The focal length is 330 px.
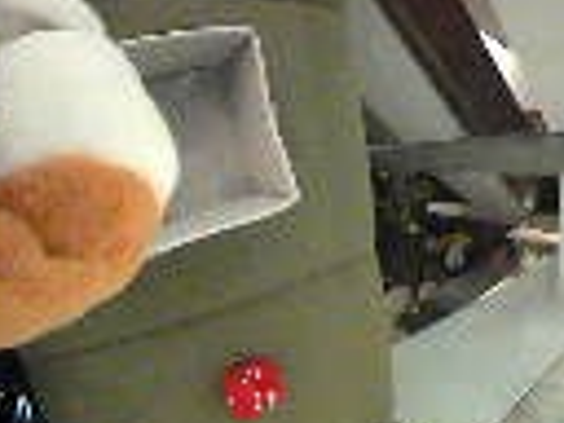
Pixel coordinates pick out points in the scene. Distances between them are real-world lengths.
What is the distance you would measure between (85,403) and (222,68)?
630 mm

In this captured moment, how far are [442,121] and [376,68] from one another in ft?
4.849

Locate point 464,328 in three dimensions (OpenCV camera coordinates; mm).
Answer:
(2354, 1579, 3797)

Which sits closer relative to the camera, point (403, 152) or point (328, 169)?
point (328, 169)

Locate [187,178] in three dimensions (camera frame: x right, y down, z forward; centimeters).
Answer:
(-15.5, -5.3, 53.5)

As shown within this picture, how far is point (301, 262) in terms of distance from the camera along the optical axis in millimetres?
666

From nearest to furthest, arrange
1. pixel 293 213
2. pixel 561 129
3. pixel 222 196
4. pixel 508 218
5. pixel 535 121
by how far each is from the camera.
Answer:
pixel 222 196 < pixel 293 213 < pixel 561 129 < pixel 535 121 < pixel 508 218

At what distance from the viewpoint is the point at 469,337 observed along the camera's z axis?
3.589 metres

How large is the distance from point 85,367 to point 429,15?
5827 millimetres

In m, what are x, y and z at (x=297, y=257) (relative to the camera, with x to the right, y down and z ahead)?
(0.030, 0.093, 0.661)

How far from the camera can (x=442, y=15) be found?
14.870 ft

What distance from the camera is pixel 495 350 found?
10.487 ft

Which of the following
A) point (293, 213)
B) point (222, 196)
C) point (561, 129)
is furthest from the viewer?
point (561, 129)

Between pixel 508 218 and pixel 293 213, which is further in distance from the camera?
pixel 508 218

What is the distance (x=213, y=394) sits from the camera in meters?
0.602

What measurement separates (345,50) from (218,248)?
49.5cm

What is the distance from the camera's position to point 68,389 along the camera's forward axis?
0.490m

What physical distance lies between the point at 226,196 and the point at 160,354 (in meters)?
0.307

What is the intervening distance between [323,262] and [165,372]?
37.8 cm

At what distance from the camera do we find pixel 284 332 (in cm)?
66.1

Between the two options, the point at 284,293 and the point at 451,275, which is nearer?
the point at 284,293

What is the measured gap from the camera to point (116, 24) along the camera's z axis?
0.473 m

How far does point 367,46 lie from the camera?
14.081ft
